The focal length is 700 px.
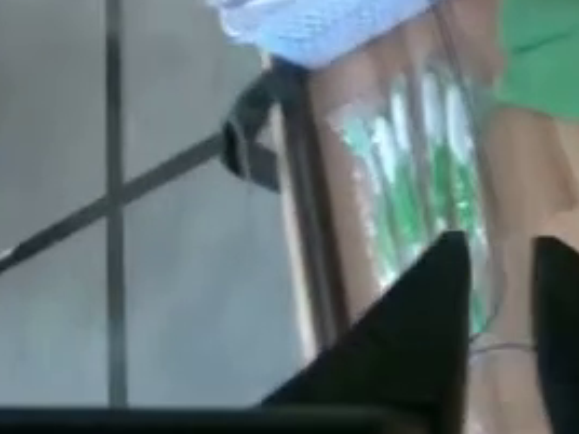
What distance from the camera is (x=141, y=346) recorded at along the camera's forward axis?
77.08 inches

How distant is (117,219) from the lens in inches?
86.00

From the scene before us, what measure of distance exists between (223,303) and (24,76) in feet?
4.821

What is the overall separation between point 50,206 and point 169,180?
1.828 feet

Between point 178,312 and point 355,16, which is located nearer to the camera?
point 355,16

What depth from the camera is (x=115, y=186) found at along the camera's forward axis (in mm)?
2227

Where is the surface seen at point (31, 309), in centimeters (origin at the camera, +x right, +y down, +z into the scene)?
(-75.6, 27.2, 234.0)

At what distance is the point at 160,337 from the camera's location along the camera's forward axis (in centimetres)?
191.8

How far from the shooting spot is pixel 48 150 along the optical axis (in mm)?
2542

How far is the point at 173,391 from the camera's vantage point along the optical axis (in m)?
1.835

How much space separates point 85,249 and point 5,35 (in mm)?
1211

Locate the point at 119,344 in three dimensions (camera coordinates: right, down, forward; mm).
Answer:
(-433, 333, 2019)

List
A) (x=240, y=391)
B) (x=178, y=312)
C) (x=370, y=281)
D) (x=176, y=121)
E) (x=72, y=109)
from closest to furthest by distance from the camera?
(x=370, y=281)
(x=240, y=391)
(x=178, y=312)
(x=176, y=121)
(x=72, y=109)

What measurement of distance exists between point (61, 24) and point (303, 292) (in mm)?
2479

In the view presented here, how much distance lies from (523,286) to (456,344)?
1.201ft

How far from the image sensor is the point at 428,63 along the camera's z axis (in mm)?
495

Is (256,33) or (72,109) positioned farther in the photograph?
(72,109)

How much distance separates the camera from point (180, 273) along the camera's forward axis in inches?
76.19

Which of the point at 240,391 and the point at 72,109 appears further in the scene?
the point at 72,109

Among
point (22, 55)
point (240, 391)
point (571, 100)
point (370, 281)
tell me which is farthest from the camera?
point (22, 55)

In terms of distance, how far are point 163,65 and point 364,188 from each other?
1.845m

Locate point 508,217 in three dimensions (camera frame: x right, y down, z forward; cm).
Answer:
(13.9, 0.1, 43.2)

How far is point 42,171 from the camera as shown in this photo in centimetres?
252.7
